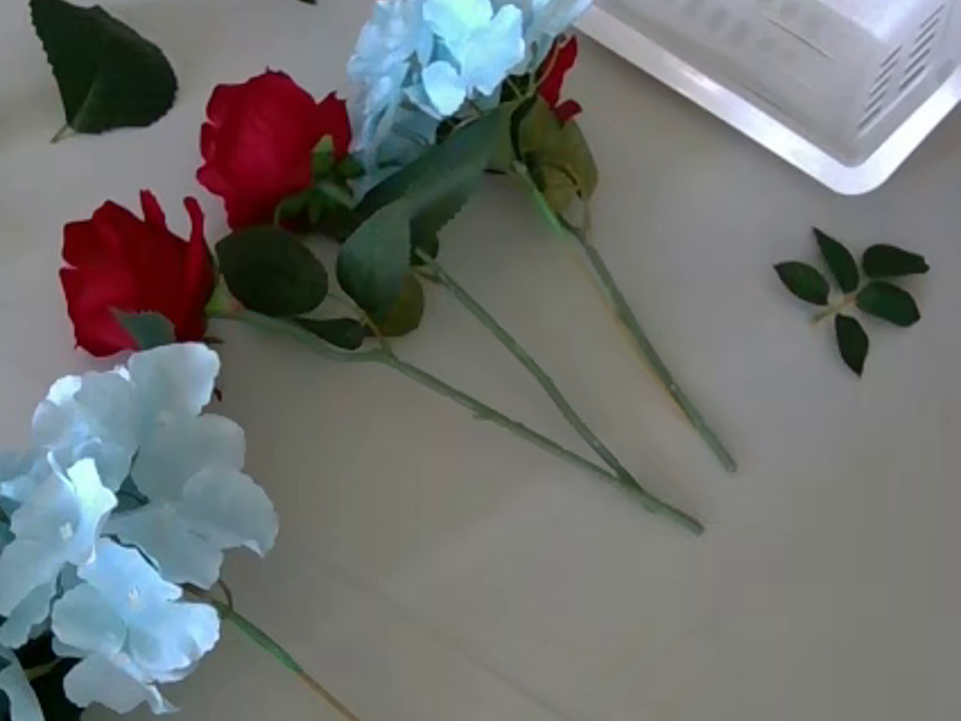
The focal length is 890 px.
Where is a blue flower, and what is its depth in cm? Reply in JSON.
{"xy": [125, 631], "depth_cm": 29.9}
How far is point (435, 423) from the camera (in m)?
0.465
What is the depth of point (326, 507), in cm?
42.5
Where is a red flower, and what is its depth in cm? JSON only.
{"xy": [111, 258], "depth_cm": 38.8}
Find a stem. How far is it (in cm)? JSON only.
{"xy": [344, 710], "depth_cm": 38.3}
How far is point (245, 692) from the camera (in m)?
0.375
